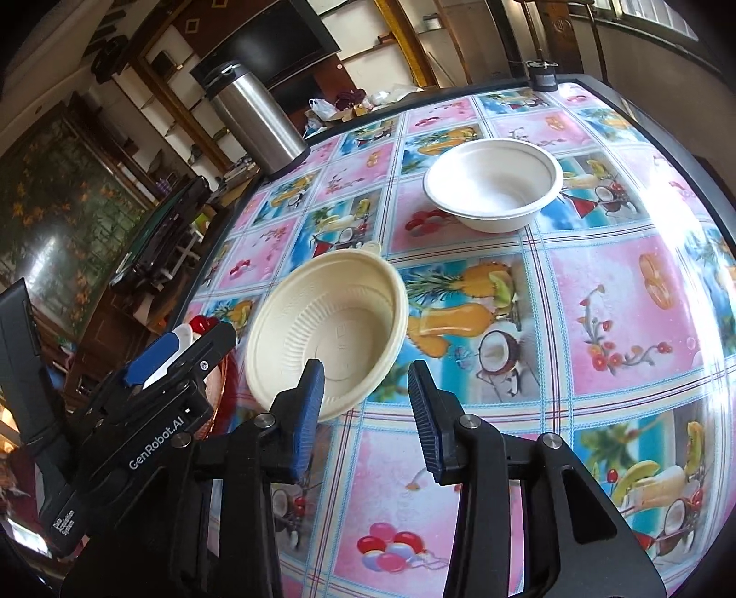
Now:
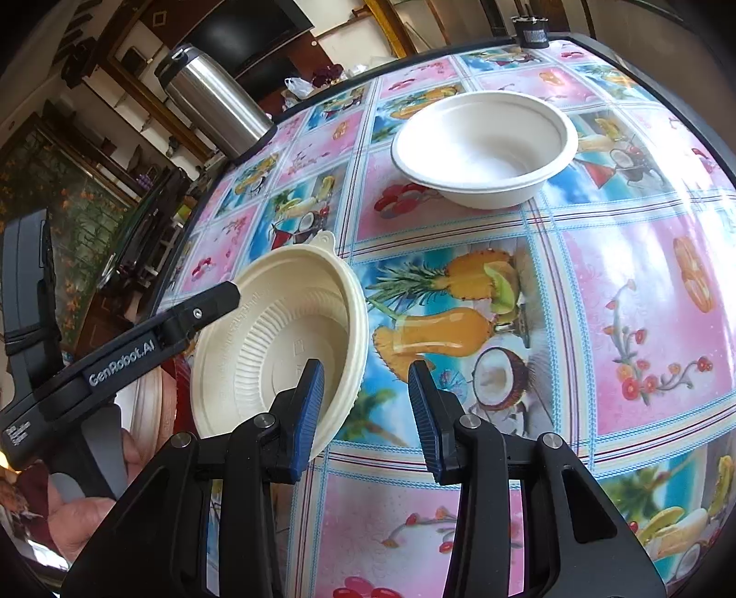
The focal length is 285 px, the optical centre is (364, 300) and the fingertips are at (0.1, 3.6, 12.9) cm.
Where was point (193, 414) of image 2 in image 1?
[247, 379]
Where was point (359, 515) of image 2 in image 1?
[388, 463]
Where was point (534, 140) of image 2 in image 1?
[532, 180]
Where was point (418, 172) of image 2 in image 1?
[444, 202]
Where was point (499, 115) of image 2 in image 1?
[507, 158]
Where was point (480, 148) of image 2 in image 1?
[491, 185]
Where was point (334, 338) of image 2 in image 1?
[371, 324]
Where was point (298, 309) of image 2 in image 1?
[341, 302]
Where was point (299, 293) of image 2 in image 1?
[344, 289]
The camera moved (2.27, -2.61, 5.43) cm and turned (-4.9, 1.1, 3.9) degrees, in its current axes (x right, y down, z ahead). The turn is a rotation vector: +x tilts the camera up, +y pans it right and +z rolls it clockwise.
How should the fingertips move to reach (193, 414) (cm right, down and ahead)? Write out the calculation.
Same point in image 1: (247, 379)
Lens distortion: too large to triangulate
Depth ≈ 15.7 cm
Right of the camera ≈ -11.7 cm
Down from the camera ≈ 7.8 cm
Offset = (right, down, depth) - fingertips = (-11.7, 7.8, 15.7) - (0.1, 3.6, 12.9) = (-11.8, 4.2, 2.8) cm
Would closing now pinch that exact spot? no
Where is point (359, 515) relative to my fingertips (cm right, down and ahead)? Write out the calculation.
Same point in image 1: (388, 463)
Lens distortion: too large to triangulate
Depth ≈ 12.7 cm
Right of the camera ≈ -0.3 cm
Down from the camera ≈ 12.1 cm
Offset = (right, down, depth) - fingertips = (-0.3, 12.1, 12.7) - (0.1, 3.6, 12.9) = (-0.4, 8.5, -0.2) cm
Would closing now pinch that exact spot? no
